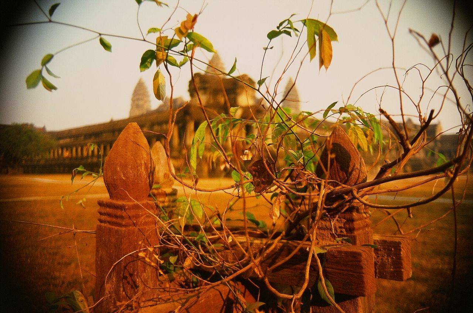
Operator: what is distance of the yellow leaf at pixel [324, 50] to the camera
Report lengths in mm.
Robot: 677mm
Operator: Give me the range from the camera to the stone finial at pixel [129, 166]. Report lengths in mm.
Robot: 913mm
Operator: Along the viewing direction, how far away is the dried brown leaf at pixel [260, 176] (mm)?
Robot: 860mm
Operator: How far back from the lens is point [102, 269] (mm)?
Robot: 905mm
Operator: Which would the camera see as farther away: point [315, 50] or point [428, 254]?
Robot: Point [428, 254]
